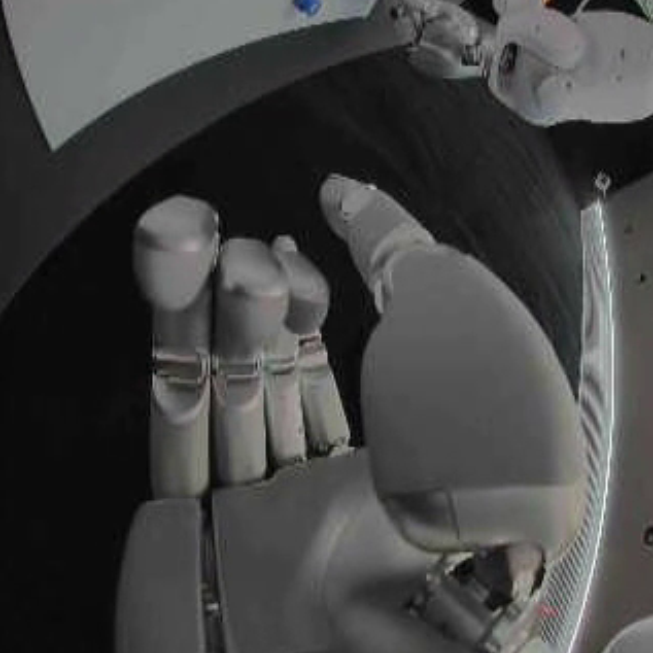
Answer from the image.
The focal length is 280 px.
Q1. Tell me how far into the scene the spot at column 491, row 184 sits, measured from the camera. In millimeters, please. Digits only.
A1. 1098

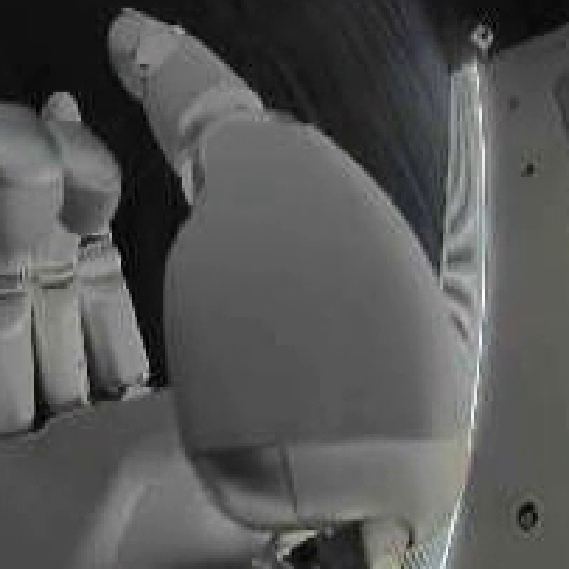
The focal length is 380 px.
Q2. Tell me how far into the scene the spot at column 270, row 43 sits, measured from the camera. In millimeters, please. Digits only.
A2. 962

